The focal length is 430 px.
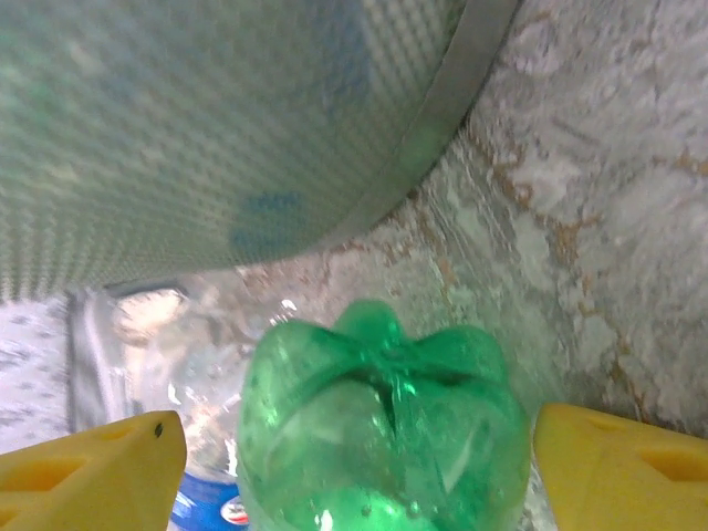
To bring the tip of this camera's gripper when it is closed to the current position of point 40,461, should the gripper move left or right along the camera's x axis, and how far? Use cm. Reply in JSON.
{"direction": "left", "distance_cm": 5.3}

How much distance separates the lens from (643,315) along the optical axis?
0.269ft

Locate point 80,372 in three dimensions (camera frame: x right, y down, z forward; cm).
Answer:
(-26.2, 10.1, 40.8)

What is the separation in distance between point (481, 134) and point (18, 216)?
0.313ft

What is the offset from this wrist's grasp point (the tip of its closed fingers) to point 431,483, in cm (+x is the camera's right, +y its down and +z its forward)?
(1.1, 0.0, -2.3)

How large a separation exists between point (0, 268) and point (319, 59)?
0.070m

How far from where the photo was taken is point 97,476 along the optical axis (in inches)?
2.56

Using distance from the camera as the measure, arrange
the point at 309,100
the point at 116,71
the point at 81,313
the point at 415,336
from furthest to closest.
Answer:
the point at 81,313, the point at 415,336, the point at 309,100, the point at 116,71

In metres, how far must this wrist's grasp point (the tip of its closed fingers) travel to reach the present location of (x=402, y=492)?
0.025

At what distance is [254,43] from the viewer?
0.068 m

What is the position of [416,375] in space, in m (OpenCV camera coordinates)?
(0.012, 0.021, 0.081)

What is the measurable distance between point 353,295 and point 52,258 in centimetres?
8.8

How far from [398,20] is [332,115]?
22 mm

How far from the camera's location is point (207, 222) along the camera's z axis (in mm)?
98

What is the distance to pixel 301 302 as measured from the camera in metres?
0.175

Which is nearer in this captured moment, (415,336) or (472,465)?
(472,465)

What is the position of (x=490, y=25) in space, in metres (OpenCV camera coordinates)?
(0.029, -0.052, 0.093)

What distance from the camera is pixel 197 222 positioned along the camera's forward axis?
0.316 feet

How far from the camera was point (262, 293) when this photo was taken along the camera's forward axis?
0.652 feet

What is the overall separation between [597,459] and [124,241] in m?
0.098

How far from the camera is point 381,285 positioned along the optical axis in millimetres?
138

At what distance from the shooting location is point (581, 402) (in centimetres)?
9.3

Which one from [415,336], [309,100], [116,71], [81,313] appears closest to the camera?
[116,71]

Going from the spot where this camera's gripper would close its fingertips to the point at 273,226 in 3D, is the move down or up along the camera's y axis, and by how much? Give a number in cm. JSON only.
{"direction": "up", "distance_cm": 4.6}

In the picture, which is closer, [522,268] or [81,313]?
[522,268]

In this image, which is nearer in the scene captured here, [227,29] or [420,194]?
[227,29]

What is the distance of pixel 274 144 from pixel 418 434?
61 millimetres
